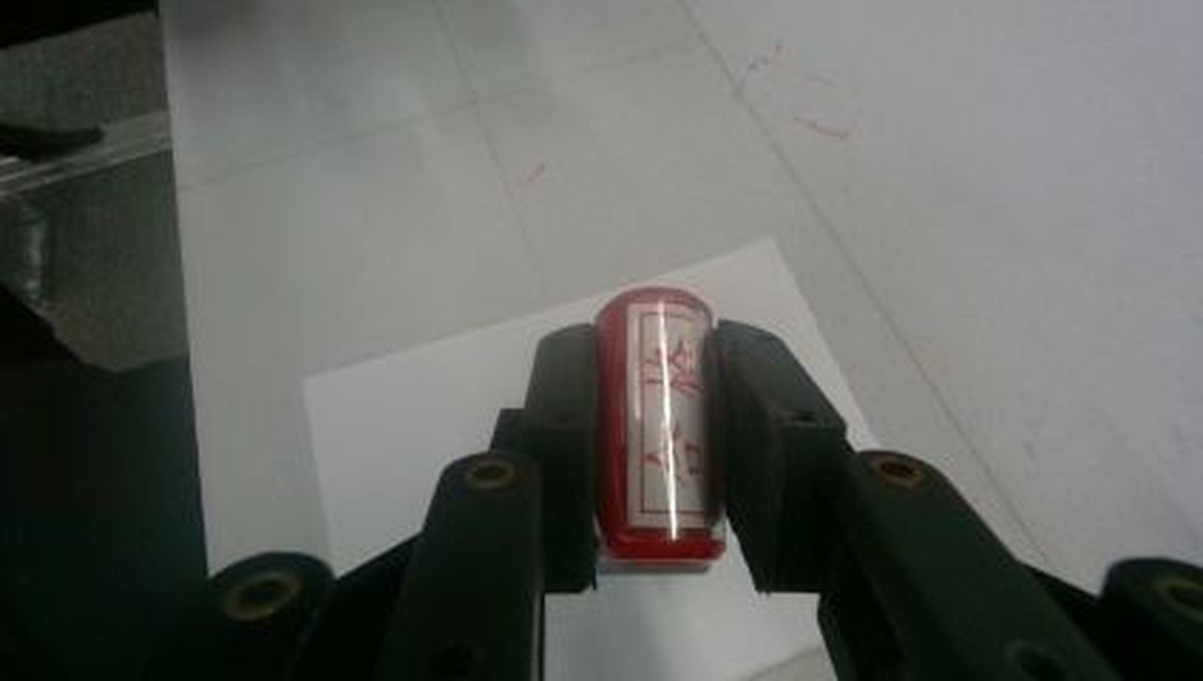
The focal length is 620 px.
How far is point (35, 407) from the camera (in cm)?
26.5
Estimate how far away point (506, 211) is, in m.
0.202
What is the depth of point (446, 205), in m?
0.203
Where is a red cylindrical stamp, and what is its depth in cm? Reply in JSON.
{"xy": [656, 497], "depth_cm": 8.6}
